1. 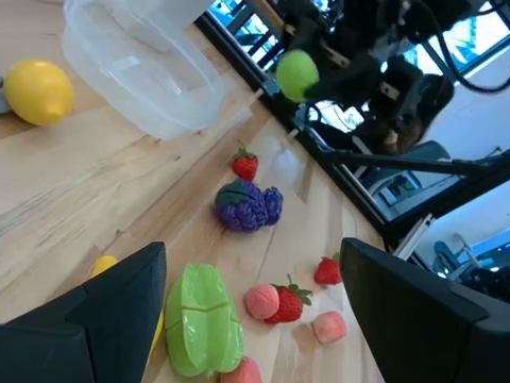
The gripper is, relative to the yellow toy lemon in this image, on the right.
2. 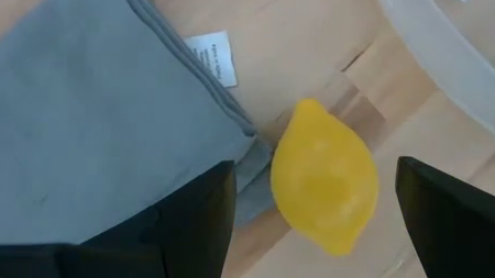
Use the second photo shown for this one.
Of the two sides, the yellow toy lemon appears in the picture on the right.
